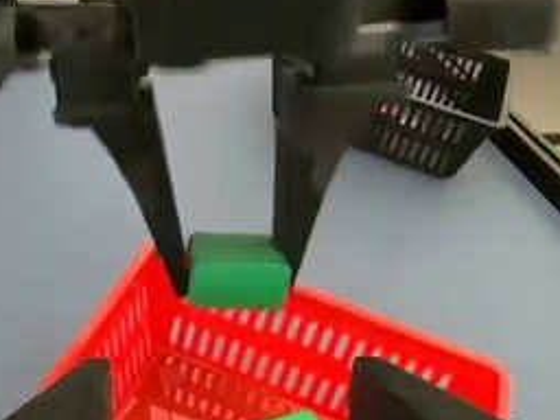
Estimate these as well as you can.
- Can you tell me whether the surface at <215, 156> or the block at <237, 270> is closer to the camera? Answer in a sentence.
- That would be the block at <237, 270>.
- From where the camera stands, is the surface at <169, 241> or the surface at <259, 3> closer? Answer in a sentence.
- It looks like the surface at <259, 3> is nearer.
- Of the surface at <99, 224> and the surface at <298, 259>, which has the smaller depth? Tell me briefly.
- Going with the surface at <298, 259>.
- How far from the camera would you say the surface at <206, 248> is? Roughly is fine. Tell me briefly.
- About 24 cm from the camera.
